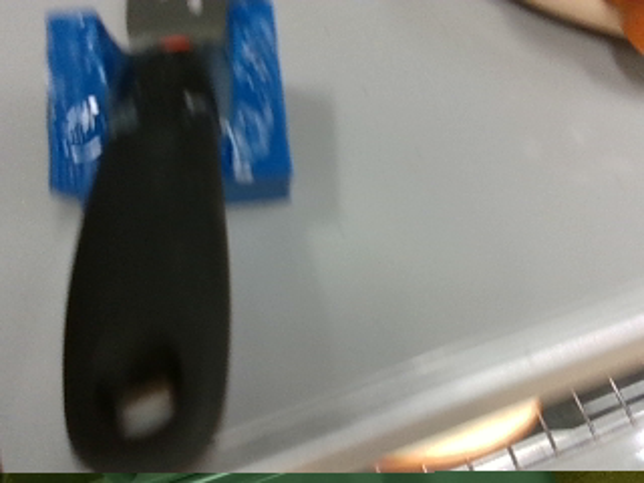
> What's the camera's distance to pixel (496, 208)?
17.0 cm
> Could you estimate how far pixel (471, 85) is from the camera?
18.6 cm
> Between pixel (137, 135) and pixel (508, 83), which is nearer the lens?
pixel (137, 135)
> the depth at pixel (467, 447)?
23.3 cm
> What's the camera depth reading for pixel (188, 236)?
9.9 cm
